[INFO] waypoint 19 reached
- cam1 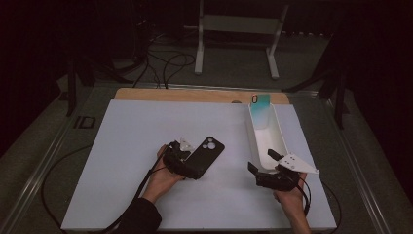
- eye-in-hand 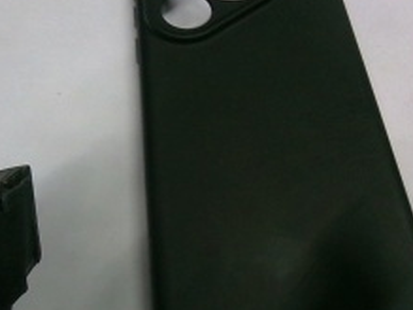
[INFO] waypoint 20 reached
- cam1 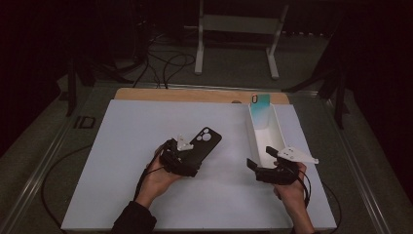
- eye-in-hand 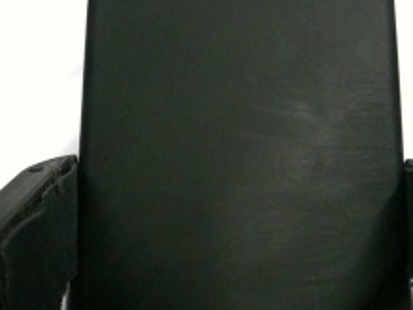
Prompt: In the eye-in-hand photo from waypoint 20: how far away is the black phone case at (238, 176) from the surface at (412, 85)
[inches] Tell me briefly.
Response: Just about 5.9 in.

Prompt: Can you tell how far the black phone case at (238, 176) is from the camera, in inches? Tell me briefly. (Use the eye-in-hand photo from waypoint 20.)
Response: 3.3 in or so.

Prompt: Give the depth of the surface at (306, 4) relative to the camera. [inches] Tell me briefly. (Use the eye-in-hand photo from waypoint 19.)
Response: That's 5.8 in.

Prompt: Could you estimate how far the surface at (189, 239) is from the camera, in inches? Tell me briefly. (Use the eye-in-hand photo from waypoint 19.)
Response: It's roughly 4.4 in from the lens.

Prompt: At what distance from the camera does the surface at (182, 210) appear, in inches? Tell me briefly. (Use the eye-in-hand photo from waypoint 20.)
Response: 3.2 in from the camera.

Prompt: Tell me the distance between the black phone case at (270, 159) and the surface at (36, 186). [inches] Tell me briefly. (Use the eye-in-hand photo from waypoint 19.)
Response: They're about 2.8 in apart.

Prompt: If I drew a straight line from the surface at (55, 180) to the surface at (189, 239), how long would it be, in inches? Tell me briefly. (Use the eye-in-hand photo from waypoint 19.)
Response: I get 1.9 in.

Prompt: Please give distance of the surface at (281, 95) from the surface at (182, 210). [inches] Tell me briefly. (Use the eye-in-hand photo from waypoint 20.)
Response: Just about 1.2 in.

